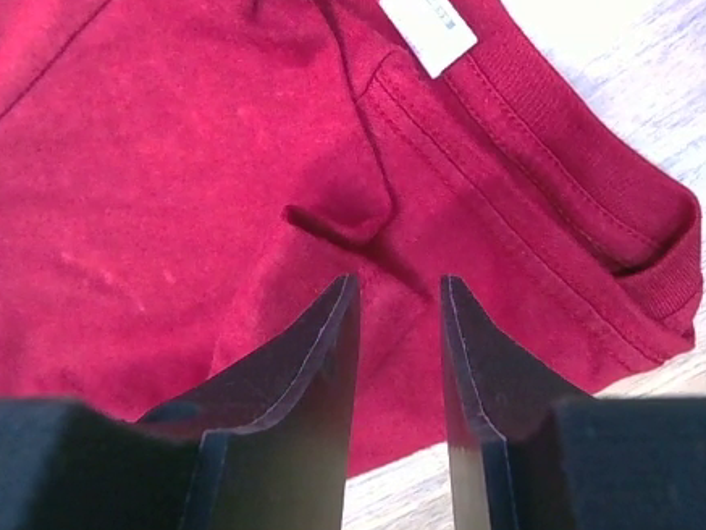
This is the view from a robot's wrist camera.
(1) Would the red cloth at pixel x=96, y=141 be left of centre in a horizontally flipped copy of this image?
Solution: no
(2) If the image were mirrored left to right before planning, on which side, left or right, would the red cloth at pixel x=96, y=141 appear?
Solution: right
